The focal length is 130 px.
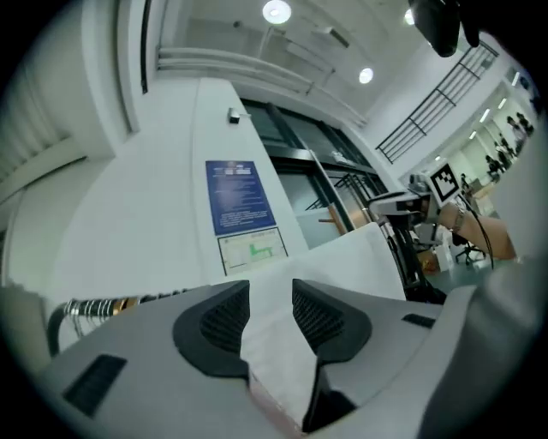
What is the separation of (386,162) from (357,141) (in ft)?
4.815

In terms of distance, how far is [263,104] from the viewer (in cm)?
233.0

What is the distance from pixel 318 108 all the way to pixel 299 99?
0.692 m

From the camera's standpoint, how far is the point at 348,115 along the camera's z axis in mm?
3343

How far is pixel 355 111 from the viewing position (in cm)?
328.7

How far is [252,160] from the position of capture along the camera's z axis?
2.634ft

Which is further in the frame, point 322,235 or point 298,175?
point 298,175

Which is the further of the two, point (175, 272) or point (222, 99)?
point (222, 99)

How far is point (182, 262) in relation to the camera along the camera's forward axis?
43.0cm

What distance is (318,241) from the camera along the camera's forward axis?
1.201 metres

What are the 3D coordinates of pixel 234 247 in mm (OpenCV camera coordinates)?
(-159, 129, 529)

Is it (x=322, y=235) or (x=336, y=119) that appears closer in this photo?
(x=322, y=235)

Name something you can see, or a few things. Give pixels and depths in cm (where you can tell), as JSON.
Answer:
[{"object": "blue poster", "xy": [239, 195], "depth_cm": 64.5}, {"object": "cloth", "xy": [275, 352]}]

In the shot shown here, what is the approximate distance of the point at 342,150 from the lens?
9.377 feet

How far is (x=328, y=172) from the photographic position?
1.792 meters

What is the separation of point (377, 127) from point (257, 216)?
5809 mm

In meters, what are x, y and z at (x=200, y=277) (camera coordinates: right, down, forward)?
(-0.270, 0.231, 0.433)

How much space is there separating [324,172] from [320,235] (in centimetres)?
85.6
